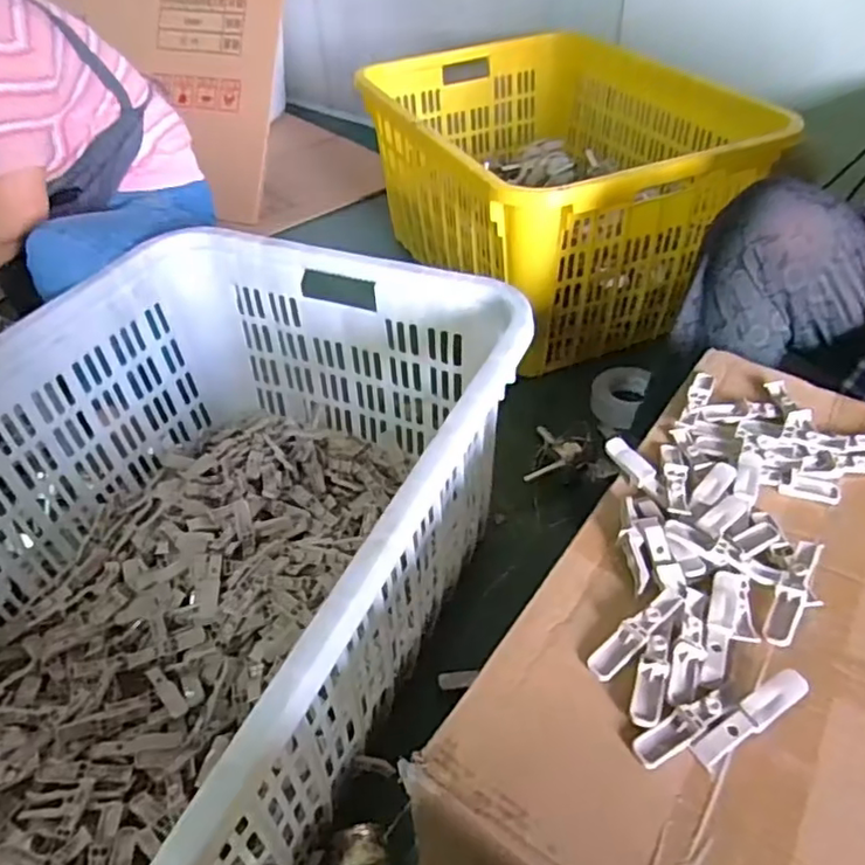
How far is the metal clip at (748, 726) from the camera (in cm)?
48.9
